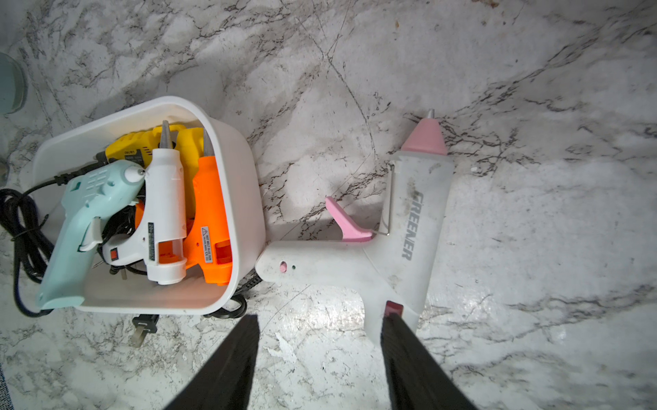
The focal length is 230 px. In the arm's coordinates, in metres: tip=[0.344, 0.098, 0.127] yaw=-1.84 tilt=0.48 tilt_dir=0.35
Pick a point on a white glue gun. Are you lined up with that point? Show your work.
White glue gun: at (382, 263)
Going straight down, the gripper lands at: (354, 262)
Offset right in the picture ≈ 0.020 m
Offset up in the picture ≈ 0.002 m
Picture right, in the arm's axes = (cos(yaw), sin(yaw)) = (cos(-1.84), sin(-1.84)) = (-0.266, -0.964)
Picture up, in the arm's axes = (-sin(yaw), cos(yaw)) = (0.964, -0.266)
Move = offset right · picture right + offset up · picture up = 0.020 · (-0.266, -0.964) + 0.002 · (0.964, -0.266) = (-0.003, -0.020) m
Goal = tip + move = (0.344, 0.098) + (-0.003, -0.020) = (0.341, 0.078) m
Distance to move = √((-0.003)² + (-0.020)²) = 0.02022 m
Lined up (within 0.02 m)? 0.02022 ≥ 0.02, so no
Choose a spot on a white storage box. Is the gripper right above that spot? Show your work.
White storage box: at (176, 295)
Going straight down, the gripper lands at: (354, 262)
Offset right in the picture ≈ -0.160 m
Offset up in the picture ≈ -0.041 m
Picture right, in the arm's axes = (cos(yaw), sin(yaw)) = (cos(-1.84), sin(-1.84)) = (-0.266, -0.964)
Picture up, in the arm's axes = (-sin(yaw), cos(yaw)) = (0.964, -0.266)
Move = offset right · picture right + offset up · picture up = -0.160 · (-0.266, -0.964) + (-0.041) · (0.964, -0.266) = (0.003, 0.165) m
Goal = tip + move = (0.344, 0.098) + (0.003, 0.165) = (0.347, 0.263) m
Distance to move = √(0.003² + 0.165²) = 0.165 m
Lined up (within 0.02 m)? 0.165 ≥ 0.02, so no
